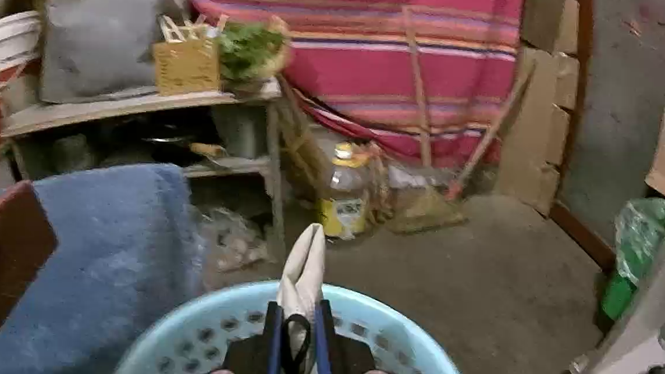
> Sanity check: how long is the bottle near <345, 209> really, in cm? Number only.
32.1
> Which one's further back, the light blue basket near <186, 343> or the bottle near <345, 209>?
bottle
